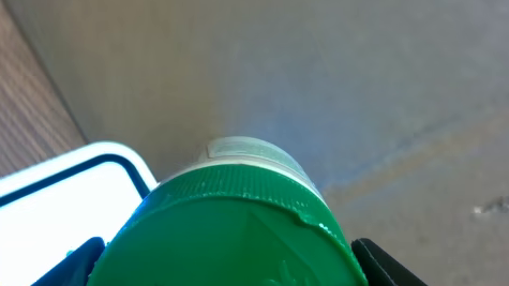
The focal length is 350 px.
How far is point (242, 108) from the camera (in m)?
0.22
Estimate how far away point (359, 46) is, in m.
0.18
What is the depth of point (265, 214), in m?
0.07
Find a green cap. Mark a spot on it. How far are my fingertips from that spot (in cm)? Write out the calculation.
Where the fingertips would meet: at (238, 257), depth ~ 9.5 cm
Green cap: at (226, 254), depth ~ 6.6 cm
Ahead = object depth - fingertip depth = 6.6 - 9.5 = -2.9 cm
Right of the fingertips ~ -0.2 cm
Down from the fingertips ~ -1.1 cm
Straight-line distance = sqrt(ahead**2 + right**2 + down**2) = sqrt((-2.9)**2 + (-0.2)**2 + (-1.1)**2) = 3.1 cm
